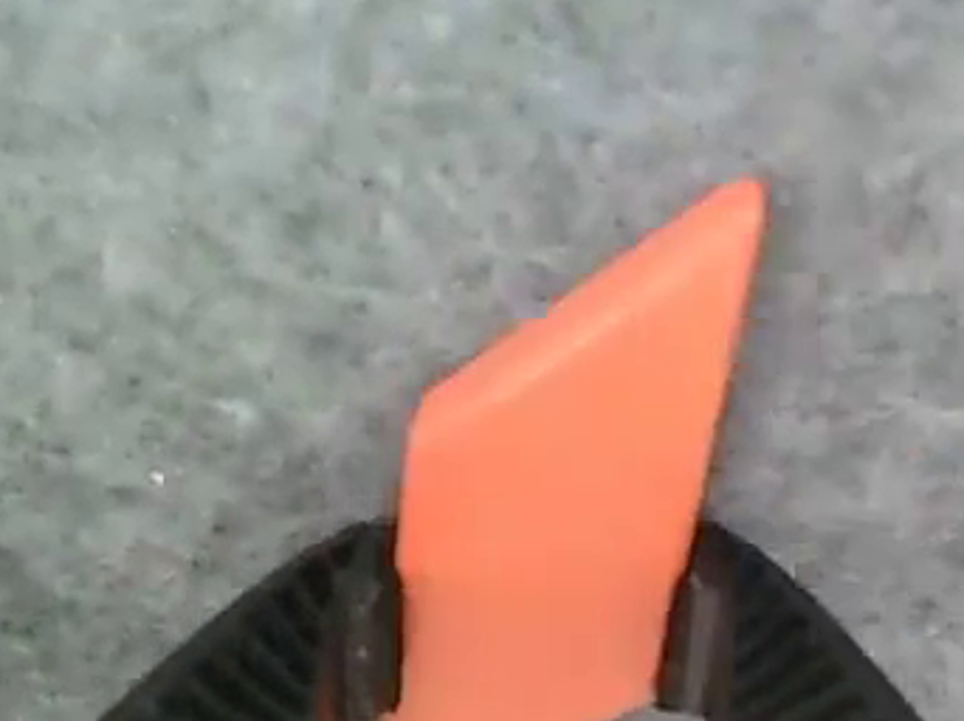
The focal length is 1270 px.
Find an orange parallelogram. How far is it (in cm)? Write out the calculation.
Position in the image: (562, 491)
Edge pixels: (403, 475), (692, 542)
Apparent size = sqrt((692 - 403)^2 + (542 - 475)^2) = 297 px
Real size: about 2.6 cm
Depth = focal length * real size / apparent size = 1270 * 2.6 / 297 = 11.1 cm
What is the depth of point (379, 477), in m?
0.12
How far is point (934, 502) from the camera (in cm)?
11.6
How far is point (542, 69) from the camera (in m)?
0.10
